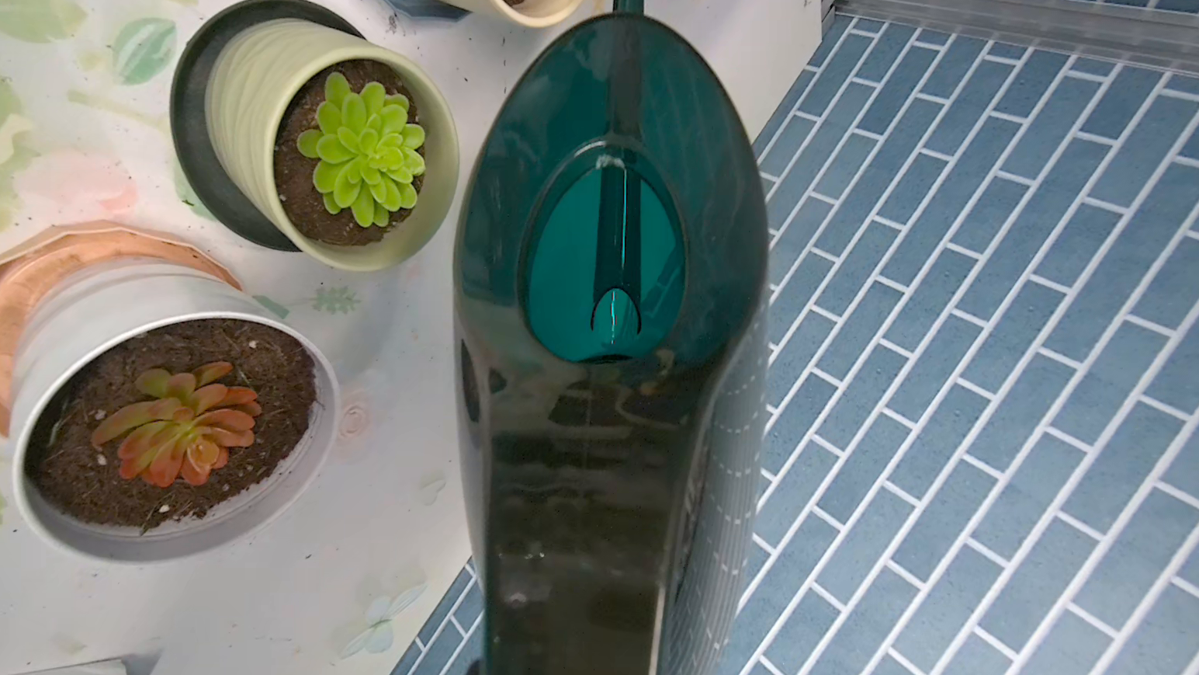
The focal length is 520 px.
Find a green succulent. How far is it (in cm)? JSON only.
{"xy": [364, 140], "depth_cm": 25.9}
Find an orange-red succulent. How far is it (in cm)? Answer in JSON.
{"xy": [182, 429], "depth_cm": 25.0}
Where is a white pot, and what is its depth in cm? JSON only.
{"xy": [120, 299], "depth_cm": 22.3}
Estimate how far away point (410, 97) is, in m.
0.277
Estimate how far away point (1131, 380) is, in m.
0.493
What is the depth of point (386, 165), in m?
0.266
